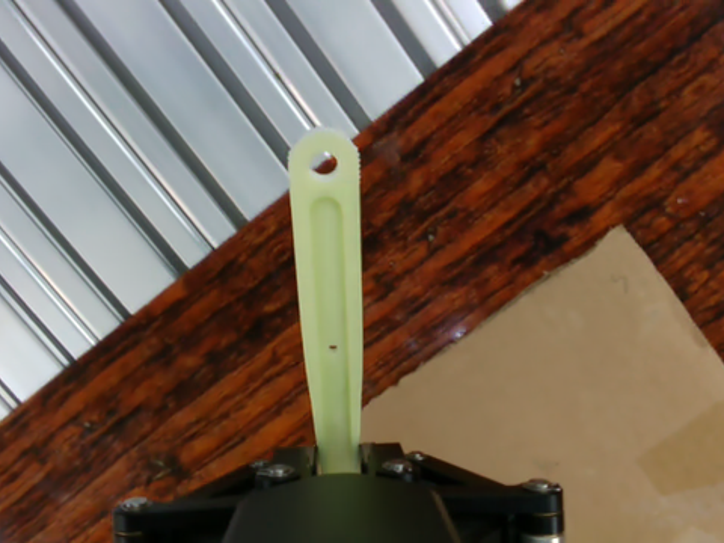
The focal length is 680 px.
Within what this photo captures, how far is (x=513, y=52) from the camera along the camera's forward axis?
0.33 m

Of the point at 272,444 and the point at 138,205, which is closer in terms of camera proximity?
the point at 138,205

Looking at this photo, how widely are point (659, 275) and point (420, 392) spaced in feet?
0.44

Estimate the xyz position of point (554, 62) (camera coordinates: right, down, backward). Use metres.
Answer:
(0.091, -0.099, -0.329)

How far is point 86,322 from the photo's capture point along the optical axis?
0.35 meters

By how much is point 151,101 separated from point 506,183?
17.9 cm

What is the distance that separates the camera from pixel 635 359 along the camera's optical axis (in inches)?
14.12

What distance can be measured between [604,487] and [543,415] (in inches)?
2.14

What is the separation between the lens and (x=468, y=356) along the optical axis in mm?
358

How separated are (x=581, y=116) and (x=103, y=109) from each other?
232 mm

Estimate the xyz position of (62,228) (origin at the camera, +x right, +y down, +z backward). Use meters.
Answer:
(-0.152, -0.022, -0.344)

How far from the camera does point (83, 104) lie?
0.33 metres

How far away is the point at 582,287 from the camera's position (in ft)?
1.15

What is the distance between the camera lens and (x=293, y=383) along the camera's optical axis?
0.36 metres

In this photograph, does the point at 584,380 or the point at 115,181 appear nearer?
the point at 115,181

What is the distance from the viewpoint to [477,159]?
1.107 ft

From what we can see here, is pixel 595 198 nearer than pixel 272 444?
Yes

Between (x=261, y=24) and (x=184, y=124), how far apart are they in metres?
0.06

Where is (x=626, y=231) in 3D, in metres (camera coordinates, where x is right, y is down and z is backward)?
(0.131, -0.020, -0.343)

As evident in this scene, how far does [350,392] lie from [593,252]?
0.736ft

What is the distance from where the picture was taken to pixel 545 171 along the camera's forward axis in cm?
34.0
